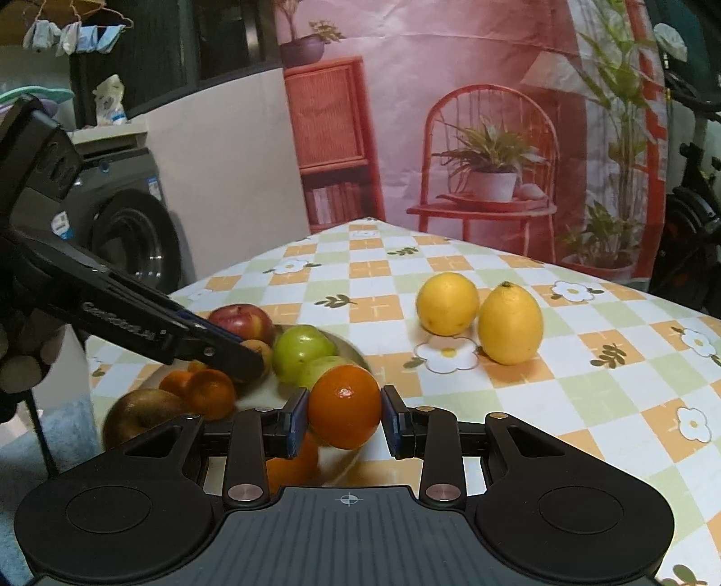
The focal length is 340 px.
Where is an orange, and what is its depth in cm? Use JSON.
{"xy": [344, 404], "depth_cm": 12.9}
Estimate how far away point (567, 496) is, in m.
0.048
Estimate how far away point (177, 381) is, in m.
0.227
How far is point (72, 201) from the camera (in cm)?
68.2
